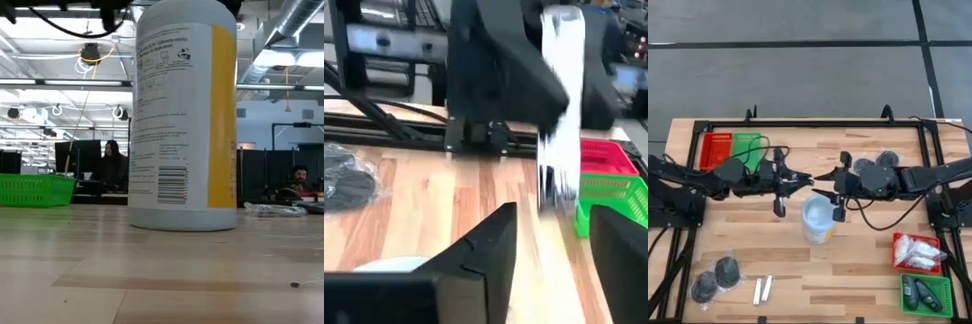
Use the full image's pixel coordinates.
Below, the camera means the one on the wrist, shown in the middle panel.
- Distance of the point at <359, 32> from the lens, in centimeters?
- From the viewpoint of this photo, the point at <359, 32> is 14.7 cm away.
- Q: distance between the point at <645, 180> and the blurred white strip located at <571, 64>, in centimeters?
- Taking depth into account, the point at <645, 180> and the blurred white strip located at <571, 64> are 56.5 cm apart.
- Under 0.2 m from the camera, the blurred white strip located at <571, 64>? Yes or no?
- yes
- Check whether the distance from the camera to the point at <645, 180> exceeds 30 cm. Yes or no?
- yes
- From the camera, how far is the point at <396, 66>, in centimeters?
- The camera is separated from the point at <396, 66> by 15.5 cm.
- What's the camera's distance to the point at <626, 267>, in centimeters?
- From the lens, the point at <626, 267> is about 7.0 cm away.
